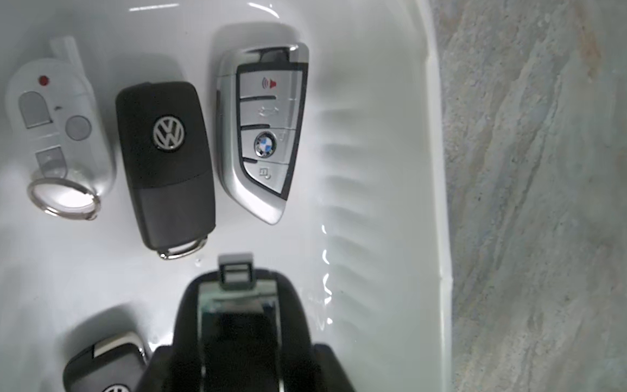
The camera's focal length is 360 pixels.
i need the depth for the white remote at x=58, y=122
The distance between the camera and the white remote at x=58, y=122 comes out to 4.8 inches.
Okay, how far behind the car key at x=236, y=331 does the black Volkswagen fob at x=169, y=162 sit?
The distance from the camera to the black Volkswagen fob at x=169, y=162 exceeds that to the car key at x=236, y=331 by 2.4 inches.
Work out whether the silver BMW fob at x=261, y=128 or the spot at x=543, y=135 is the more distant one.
Of the silver BMW fob at x=261, y=128 and the spot at x=543, y=135, the more remote from the camera is the spot at x=543, y=135.
